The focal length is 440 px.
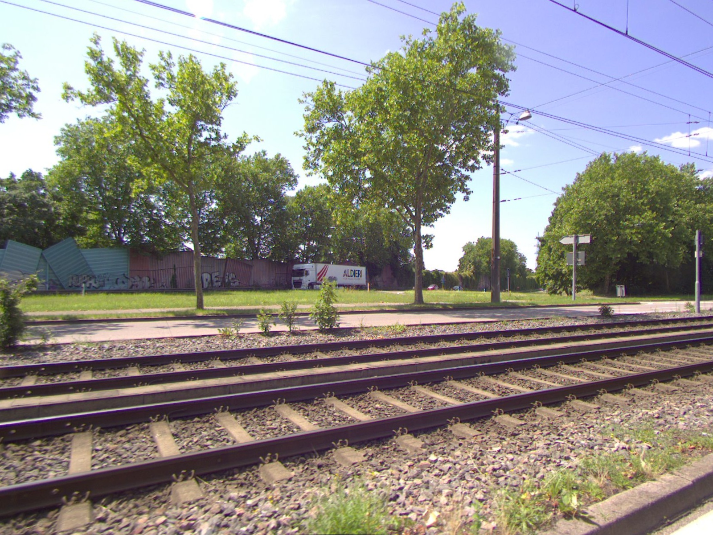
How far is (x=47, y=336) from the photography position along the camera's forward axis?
10.0 m

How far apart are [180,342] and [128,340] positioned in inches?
40.2

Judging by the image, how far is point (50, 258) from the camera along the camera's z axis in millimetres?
39241

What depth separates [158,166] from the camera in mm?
17228

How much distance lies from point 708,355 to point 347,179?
784 inches

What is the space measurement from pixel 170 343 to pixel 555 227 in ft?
169

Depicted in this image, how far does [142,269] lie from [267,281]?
18.7m

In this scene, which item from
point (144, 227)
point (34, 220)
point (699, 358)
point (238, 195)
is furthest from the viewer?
point (238, 195)

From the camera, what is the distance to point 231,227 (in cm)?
5385

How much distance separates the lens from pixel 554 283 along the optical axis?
59.8 m

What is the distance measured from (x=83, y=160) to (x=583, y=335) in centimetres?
4612

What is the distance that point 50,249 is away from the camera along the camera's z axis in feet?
129

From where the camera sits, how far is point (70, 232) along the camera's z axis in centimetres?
4192

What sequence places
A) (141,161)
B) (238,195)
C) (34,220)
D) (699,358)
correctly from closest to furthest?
(699,358), (141,161), (34,220), (238,195)

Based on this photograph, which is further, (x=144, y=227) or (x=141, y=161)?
(x=144, y=227)

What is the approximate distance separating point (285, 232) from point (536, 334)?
5920cm

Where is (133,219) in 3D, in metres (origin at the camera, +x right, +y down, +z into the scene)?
(-22.47, -4.67, 43.61)

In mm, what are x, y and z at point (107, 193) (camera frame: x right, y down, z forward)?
(-23643, -6745, 40906)

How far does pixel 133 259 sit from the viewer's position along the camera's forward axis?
45.9 m

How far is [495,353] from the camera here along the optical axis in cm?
809

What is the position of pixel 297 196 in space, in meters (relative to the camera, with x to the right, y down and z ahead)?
(-9.05, -10.41, 66.98)

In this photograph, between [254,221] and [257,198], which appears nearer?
[257,198]

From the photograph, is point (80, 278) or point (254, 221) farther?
point (254, 221)
